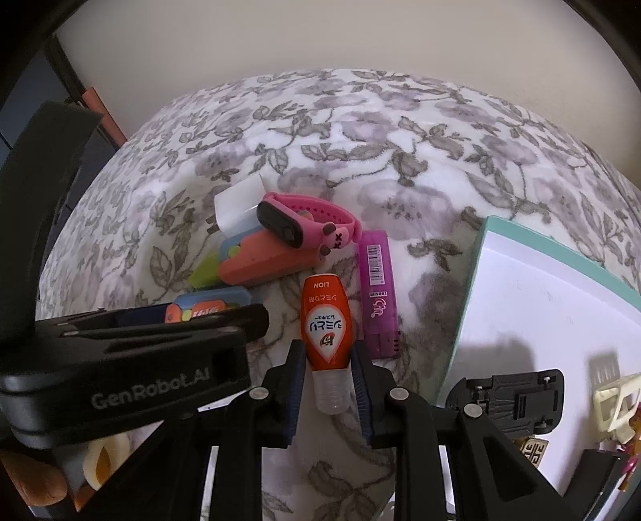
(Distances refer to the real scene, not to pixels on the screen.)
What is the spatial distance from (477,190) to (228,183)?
0.228 meters

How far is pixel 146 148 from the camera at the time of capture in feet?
1.165

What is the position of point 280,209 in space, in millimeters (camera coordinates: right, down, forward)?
(-26, -43, 138)

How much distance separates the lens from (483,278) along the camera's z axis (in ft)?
0.436

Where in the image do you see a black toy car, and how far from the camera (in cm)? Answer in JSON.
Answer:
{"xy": [509, 396], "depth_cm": 8.3}

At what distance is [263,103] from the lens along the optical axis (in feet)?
0.966

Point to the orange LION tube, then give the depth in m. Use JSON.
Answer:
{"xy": [325, 326], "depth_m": 0.124}

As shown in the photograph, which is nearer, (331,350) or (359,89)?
(331,350)

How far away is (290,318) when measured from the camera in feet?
0.497

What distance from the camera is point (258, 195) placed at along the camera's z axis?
0.164 m

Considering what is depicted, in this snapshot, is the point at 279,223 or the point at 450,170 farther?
the point at 450,170

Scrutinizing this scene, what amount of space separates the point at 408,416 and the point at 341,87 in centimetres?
38.3

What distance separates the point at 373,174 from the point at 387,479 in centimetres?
21.4

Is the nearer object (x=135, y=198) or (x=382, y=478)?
(x=382, y=478)

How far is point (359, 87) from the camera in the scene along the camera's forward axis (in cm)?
26.4

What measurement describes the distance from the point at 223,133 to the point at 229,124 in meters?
0.024

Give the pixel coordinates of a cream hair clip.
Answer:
(616, 405)

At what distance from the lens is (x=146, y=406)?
0.045 metres

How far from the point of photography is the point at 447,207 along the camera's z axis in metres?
0.161

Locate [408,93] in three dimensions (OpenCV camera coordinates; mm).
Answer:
(109, -247, 239)
